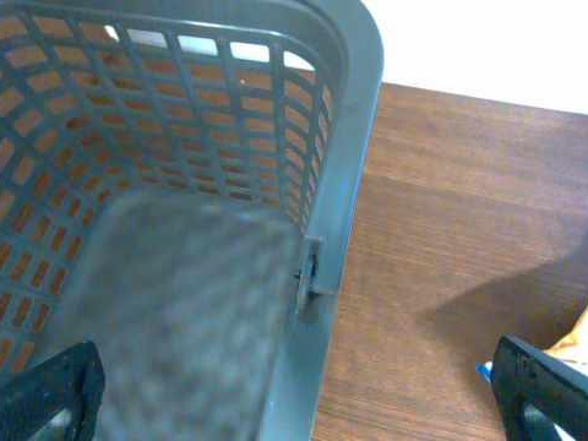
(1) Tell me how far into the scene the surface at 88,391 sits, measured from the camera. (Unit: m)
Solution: The camera is 0.093 metres from the surface at 88,391.
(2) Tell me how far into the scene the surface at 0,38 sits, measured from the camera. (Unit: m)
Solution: The camera is 0.279 metres from the surface at 0,38.
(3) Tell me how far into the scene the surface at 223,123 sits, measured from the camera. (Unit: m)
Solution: The camera is 0.324 metres from the surface at 223,123.
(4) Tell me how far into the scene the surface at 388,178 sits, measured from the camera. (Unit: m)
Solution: The camera is 0.485 metres from the surface at 388,178.
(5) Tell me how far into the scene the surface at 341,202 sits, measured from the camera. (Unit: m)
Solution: The camera is 0.160 metres from the surface at 341,202.
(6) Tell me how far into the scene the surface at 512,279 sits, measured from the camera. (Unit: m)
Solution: The camera is 0.425 metres from the surface at 512,279.
